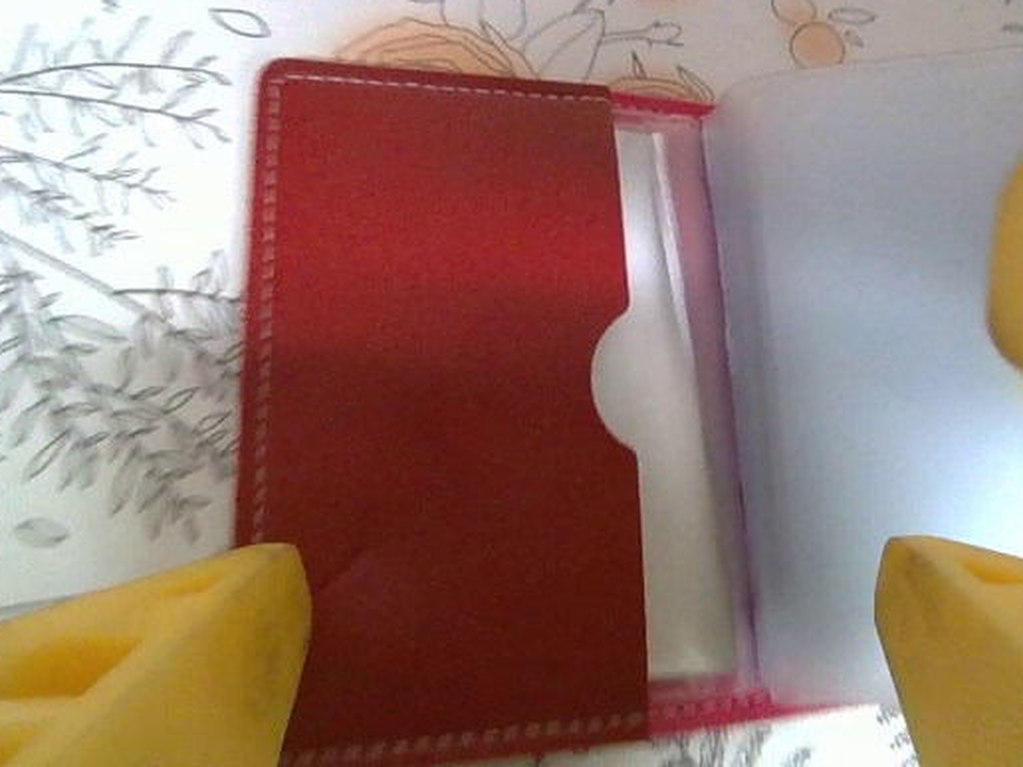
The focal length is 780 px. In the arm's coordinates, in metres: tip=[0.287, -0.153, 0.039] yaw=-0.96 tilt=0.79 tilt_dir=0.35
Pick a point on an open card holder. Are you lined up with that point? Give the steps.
Open card holder: at (445, 411)
Where the gripper would land if lowered vertically: (559, 569)
Gap right in the picture: about -0.017 m
Gap up in the picture: about 0.023 m
Picture right, in the arm's axes = (cos(yaw), sin(yaw)) = (cos(-0.96), sin(-0.96)) = (0.574, -0.819)
Picture up, in the arm's axes = (-sin(yaw), cos(yaw)) = (0.819, 0.574)
Move = gap right * picture right + gap up * picture up = -0.017 * (0.574, -0.819) + 0.023 * (0.819, 0.574) = (0.009, 0.027) m
Goal = tip + move = (0.287, -0.153) + (0.009, 0.027) = (0.296, -0.126) m
Distance to move = sqrt(0.009^2 + 0.027^2) = 0.028 m
Lined up (within 0.02 m)? 0.028 >= 0.02, so no
